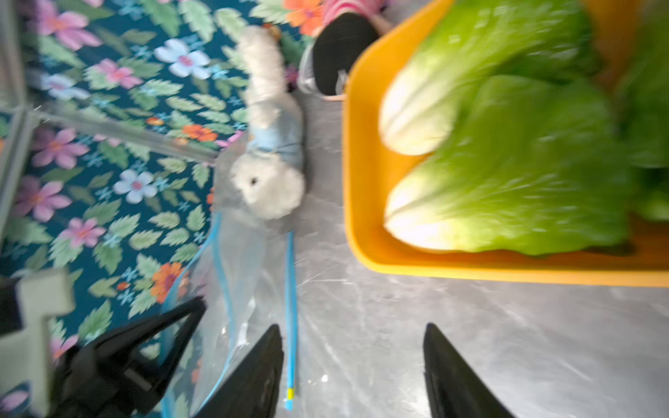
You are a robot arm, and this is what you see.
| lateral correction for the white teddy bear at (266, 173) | left |
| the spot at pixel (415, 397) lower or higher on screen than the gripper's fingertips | lower |
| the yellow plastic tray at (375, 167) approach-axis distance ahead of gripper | 233mm |
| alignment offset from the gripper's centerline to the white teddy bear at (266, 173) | left: 133mm, then down: 41mm |
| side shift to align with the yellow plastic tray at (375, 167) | right: 37mm |
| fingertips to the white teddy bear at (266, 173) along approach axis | 300mm |
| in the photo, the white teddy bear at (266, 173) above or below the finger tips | above |
